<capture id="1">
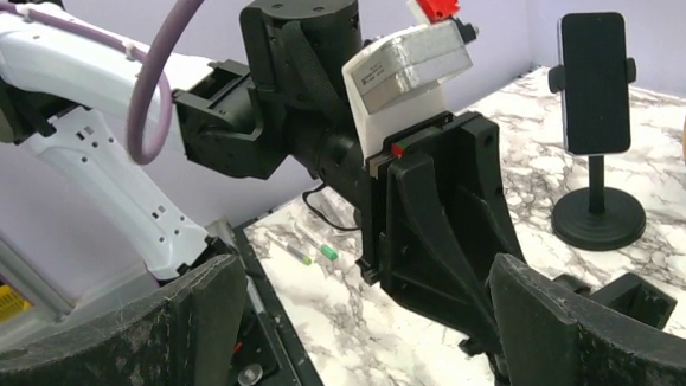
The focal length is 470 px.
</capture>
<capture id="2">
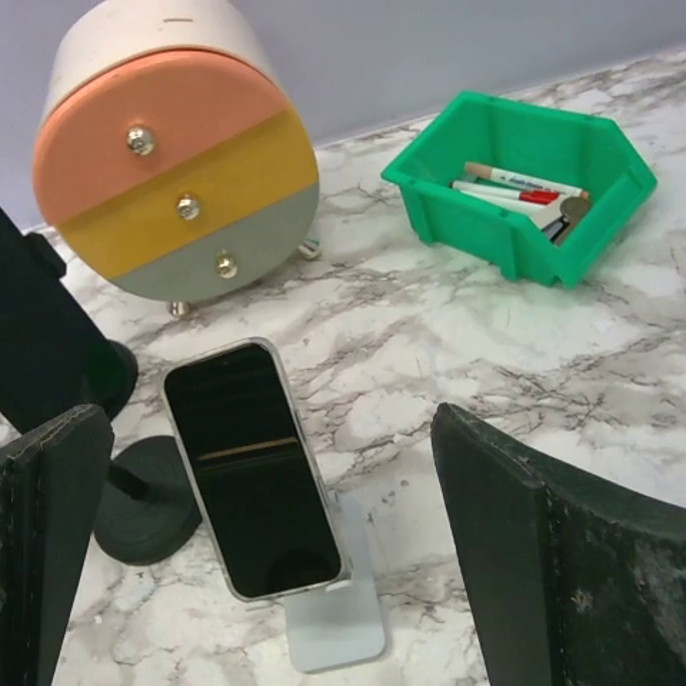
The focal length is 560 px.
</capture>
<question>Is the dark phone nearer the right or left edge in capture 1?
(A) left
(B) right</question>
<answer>B</answer>
